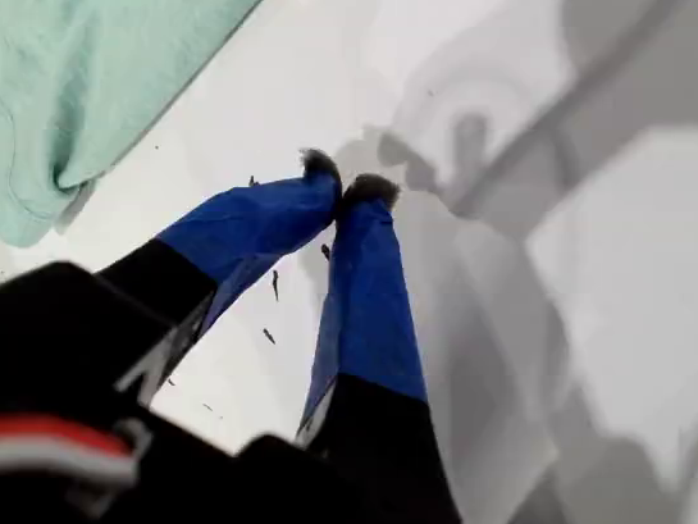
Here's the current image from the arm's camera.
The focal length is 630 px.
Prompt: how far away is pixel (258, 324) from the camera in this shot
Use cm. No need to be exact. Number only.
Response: 23

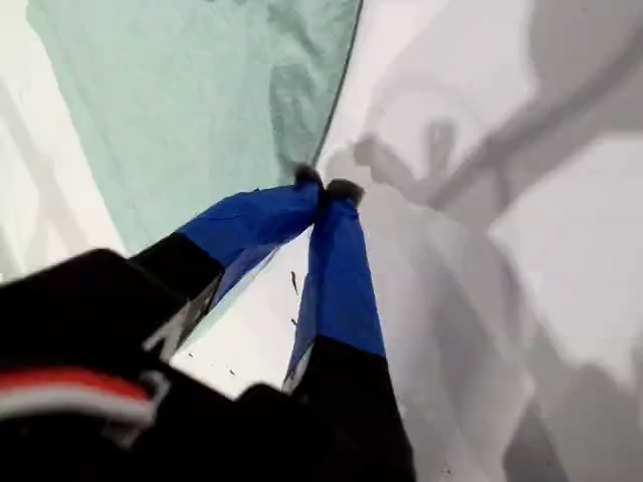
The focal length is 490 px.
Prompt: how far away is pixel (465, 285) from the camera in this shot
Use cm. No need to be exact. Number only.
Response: 17

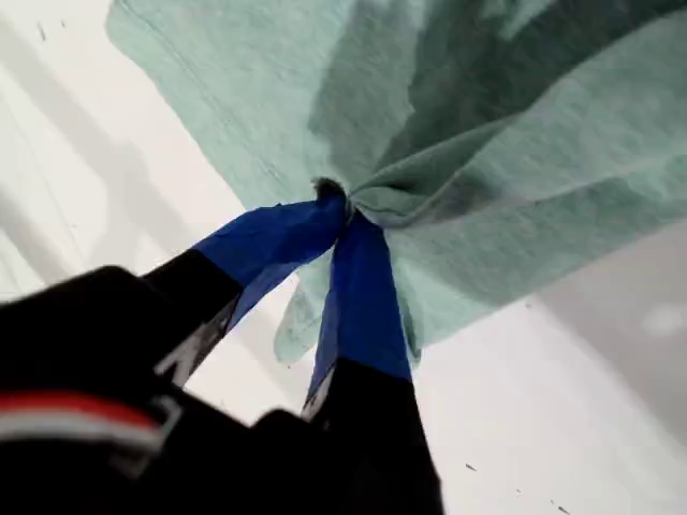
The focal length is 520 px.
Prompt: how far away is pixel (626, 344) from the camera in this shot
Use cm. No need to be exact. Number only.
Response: 18

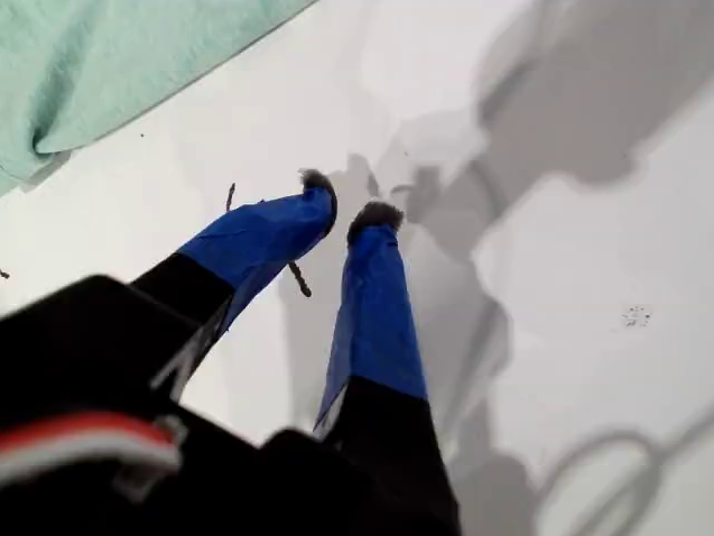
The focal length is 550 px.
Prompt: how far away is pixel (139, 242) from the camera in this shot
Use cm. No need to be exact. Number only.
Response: 24

